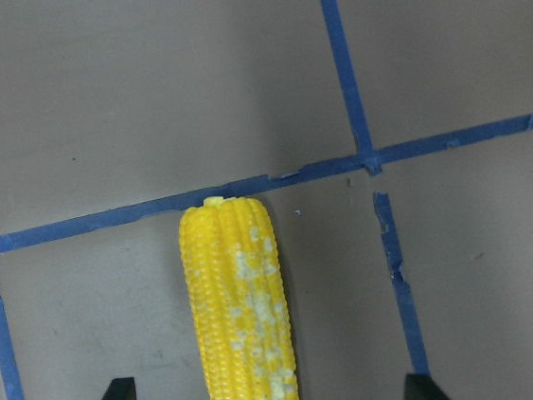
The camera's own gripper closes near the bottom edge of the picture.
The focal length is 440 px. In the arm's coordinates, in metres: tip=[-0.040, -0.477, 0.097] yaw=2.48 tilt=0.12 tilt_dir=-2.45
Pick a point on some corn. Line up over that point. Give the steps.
Corn: pixel (245, 332)
Spot straight below the gripper: (254, 344)
Offset right in the picture ~ -0.004 m
Offset up in the picture ~ 0.007 m
Picture right, in the arm's axes = (cos(yaw), sin(yaw)) = (cos(2.48), sin(2.48)) = (-0.789, 0.614)
Picture up, in the arm's axes = (-sin(yaw), cos(yaw)) = (-0.614, -0.789)
Move = offset right * picture right + offset up * picture up = -0.004 * (-0.789, 0.614) + 0.007 * (-0.614, -0.789) = (-0.001, -0.008) m
New position = tip + move = (-0.040, -0.477) + (-0.001, -0.008) = (-0.041, -0.485) m
Distance to move = sqrt((-0.001)**2 + (-0.008)**2) = 0.008 m
Lined up to begin with (within 0.02 m)? 0.008 < 0.02, so yes
